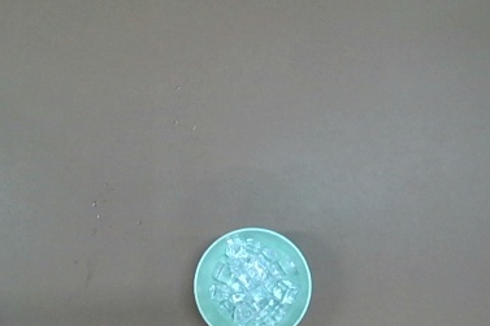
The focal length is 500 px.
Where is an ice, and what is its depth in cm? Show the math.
Location: (252, 286)
Edges: (215, 268), (292, 304)
Size in the image = √((292 − 215)² + (304 − 268)²) = 85 px
Physical size ≈ 10.1 cm
Distance = focal length × physical size ÷ size in the image = 500 × 10.1 ÷ 85 = 59.4 cm
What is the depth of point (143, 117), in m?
0.629
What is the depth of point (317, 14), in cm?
63.3
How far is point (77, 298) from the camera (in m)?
0.628
